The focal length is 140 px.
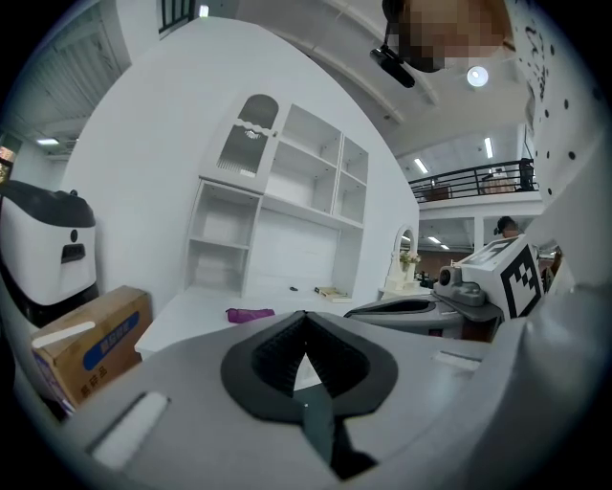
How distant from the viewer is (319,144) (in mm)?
988

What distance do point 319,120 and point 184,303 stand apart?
1.200m

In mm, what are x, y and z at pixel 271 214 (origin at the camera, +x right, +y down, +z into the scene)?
(-212, -173, 884)

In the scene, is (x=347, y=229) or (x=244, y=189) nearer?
(x=244, y=189)

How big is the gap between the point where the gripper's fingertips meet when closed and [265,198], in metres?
0.649

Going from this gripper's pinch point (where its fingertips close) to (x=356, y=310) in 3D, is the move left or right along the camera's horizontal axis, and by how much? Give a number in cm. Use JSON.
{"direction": "right", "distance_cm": 4.1}

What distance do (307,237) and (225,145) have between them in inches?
28.74

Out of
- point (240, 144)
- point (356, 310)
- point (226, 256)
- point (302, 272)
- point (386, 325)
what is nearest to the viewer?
point (386, 325)

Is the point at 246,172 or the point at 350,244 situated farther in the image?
the point at 350,244

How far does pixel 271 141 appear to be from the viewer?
0.608 meters

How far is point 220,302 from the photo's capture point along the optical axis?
0.509m

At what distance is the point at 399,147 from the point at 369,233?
15.259 feet

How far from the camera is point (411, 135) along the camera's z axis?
3418mm

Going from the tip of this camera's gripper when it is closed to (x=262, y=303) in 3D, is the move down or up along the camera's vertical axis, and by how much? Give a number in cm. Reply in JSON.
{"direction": "down", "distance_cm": 22.7}

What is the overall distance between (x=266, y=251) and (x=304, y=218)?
336mm

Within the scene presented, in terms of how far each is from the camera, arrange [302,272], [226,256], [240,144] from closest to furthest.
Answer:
[240,144] → [226,256] → [302,272]

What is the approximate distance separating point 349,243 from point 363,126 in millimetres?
1374

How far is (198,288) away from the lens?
57.1cm

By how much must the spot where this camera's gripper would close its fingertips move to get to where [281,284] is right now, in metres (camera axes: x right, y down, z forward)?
(-0.161, 0.227, 0.811)

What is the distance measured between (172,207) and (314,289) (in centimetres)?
103.4

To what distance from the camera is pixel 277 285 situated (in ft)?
2.978

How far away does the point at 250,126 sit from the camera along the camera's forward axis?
0.556m

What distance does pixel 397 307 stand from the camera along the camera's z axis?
137 mm

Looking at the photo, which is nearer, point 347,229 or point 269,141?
point 269,141

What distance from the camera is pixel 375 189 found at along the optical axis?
52.89 inches

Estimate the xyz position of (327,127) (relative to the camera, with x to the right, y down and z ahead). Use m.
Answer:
(0.154, -0.774, 0.817)

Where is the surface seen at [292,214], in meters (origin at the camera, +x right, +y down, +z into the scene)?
(-0.081, -0.177, 0.915)
